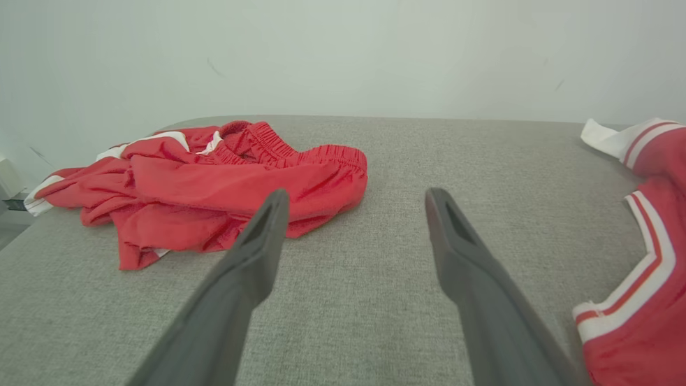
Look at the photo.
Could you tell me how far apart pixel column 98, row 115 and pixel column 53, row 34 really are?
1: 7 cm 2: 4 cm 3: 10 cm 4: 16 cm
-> 4
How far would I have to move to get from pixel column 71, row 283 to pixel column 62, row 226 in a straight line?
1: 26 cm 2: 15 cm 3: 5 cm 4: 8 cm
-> 4
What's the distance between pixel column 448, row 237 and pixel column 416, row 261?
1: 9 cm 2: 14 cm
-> 2
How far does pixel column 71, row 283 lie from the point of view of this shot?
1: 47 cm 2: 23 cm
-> 2
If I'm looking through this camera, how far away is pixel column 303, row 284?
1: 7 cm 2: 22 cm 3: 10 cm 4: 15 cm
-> 2
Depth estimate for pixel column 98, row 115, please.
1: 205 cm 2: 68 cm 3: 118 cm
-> 2
